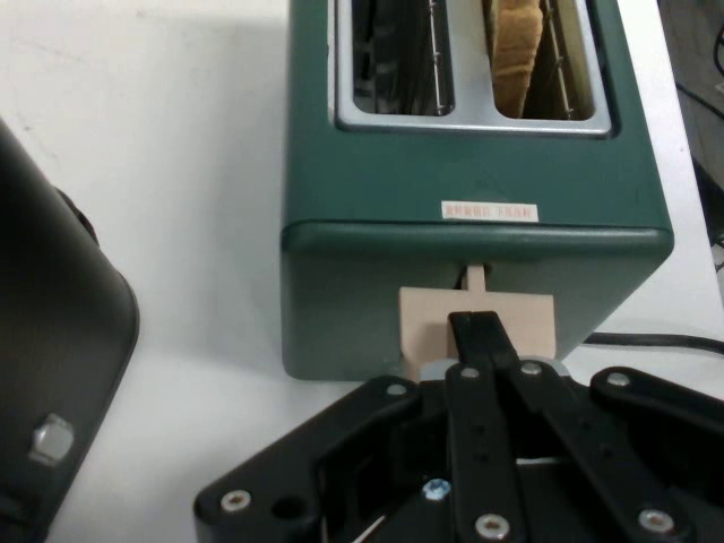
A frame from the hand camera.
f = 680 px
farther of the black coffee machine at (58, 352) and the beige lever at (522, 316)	the black coffee machine
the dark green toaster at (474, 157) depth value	0.22 metres
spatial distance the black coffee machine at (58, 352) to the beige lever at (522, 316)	0.18 metres
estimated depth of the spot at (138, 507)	0.32 metres
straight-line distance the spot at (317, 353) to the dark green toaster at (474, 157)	0.12 metres
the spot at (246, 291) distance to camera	0.37 metres
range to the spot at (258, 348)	0.36 metres
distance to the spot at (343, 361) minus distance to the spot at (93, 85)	-0.10 metres
